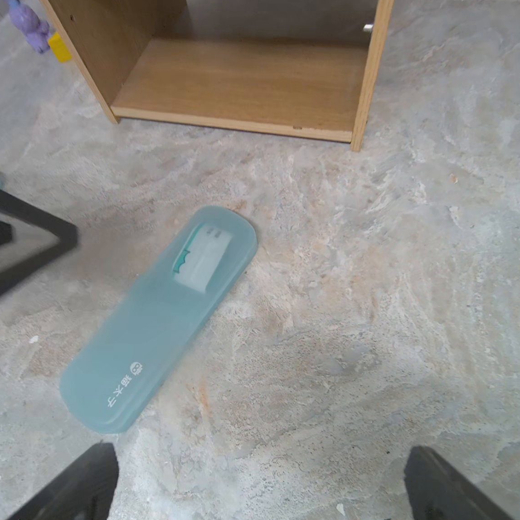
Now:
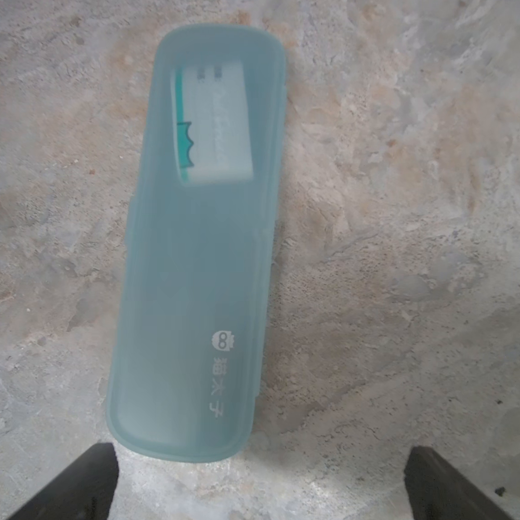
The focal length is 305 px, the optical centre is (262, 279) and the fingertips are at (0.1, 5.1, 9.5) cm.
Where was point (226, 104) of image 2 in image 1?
[212, 250]
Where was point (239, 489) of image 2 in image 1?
[203, 497]
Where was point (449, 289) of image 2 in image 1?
[355, 370]
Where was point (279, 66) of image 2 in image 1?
[251, 235]
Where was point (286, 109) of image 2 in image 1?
[258, 254]
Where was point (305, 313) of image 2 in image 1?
[260, 377]
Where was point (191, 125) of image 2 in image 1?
[189, 253]
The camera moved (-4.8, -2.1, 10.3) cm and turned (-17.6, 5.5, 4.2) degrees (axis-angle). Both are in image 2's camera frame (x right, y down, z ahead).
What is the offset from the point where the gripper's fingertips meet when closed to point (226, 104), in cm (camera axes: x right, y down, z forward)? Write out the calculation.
Match in image 1: (212, 250)
Lens distortion: small, but non-square pixels can throw off triangulation
Depth by eye ≈ 17.4 cm
Right of the camera ≈ -2.0 cm
Down from the camera ≈ -9.3 cm
Offset = (right, down, depth) - fingertips = (-2.0, -9.3, 17.4) - (0.1, 5.1, 9.5) = (-2.1, -14.4, 7.9) cm
Would the fingertips close on that exact spot? no
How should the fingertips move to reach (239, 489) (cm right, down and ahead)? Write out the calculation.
Match in image 1: (203, 497)
Lens distortion: small
With the camera's turn undone = (203, 497) rotated by (17.6, -5.5, -4.2) degrees = (194, 385)
Parallax in y = 385 - 489 = -104 px
Pixels from centre = 385 - 279 = 106 px
Depth = (focal length · move down - pixels from centre · move ahead) / parallax = (305 · (-2.1) - 106 · 10.3) / (-104) = (-640.5 - 1091.8) / (-104) = -1732.3 / (-104) = 16.7 cm
Right of the camera ≈ -1.2 cm
Down from the camera ≈ 10.7 cm
Offset = (right, down, depth) - fingertips = (-1.2, 10.7, 16.7) - (0.1, 5.1, 9.5) = (-1.3, 5.6, 7.2) cm
Would the fingertips close on that exact spot? no
